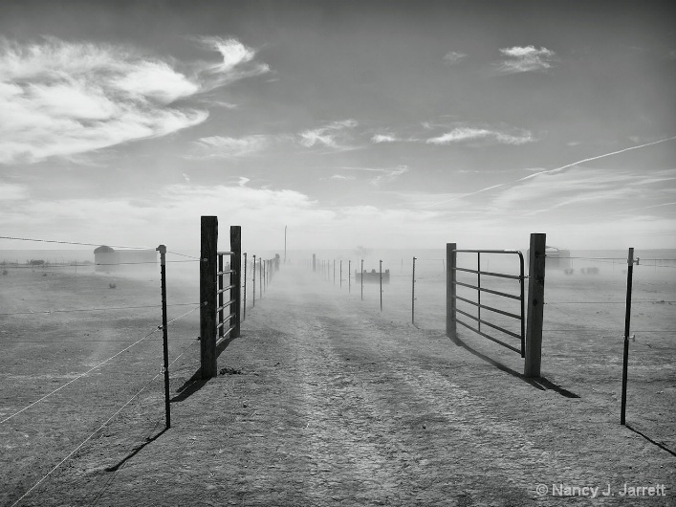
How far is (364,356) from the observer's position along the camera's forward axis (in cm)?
860

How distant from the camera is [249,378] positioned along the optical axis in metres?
6.92

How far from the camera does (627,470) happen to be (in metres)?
3.96

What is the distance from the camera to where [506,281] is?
3886 centimetres

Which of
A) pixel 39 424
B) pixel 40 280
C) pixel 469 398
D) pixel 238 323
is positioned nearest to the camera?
pixel 39 424

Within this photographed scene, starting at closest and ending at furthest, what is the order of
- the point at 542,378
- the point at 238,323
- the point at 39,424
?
the point at 39,424
the point at 542,378
the point at 238,323

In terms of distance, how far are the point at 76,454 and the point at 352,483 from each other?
2.88m

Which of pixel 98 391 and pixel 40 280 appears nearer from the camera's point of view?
pixel 98 391

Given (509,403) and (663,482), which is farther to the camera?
(509,403)

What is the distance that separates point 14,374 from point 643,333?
602 inches

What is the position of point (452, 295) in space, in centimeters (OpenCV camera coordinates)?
(311, 114, 1119)

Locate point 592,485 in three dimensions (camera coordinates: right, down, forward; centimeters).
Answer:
(226, 207, 371)

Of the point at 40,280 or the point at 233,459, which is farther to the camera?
the point at 40,280

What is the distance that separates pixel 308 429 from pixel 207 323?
121 inches

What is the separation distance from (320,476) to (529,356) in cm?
498

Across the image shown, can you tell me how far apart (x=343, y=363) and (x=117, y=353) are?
17.0 feet

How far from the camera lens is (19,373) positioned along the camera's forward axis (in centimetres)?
721

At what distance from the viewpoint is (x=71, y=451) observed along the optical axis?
4.22 m

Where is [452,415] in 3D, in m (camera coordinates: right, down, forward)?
(1.48, 2.11, 5.32)

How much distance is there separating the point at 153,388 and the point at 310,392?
2500 mm

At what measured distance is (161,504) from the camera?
3283 mm

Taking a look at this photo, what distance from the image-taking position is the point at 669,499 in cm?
348

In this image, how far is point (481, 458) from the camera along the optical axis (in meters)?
4.18
